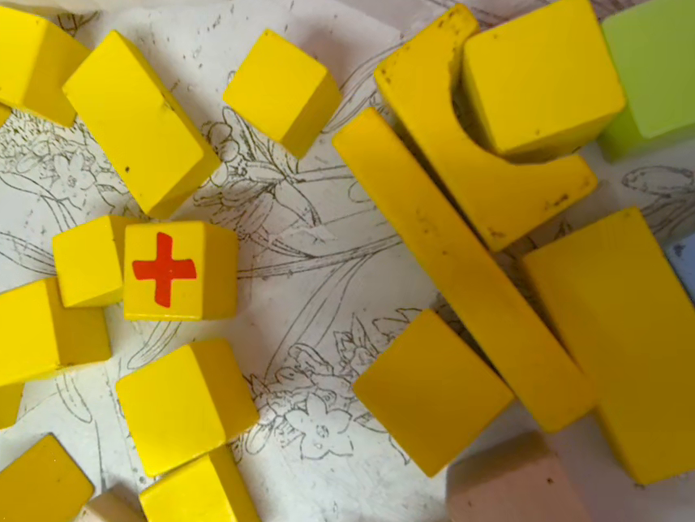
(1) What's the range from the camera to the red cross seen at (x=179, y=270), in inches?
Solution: Approximately 6.4 in.
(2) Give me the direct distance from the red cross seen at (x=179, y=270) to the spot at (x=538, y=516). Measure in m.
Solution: Approximately 0.113 m.
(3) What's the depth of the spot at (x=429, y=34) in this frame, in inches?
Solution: Approximately 6.2 in.
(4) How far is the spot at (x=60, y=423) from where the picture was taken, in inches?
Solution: Approximately 7.8 in.
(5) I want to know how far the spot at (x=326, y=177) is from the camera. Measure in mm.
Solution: Approximately 188 mm.
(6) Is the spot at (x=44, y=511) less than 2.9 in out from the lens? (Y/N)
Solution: N.
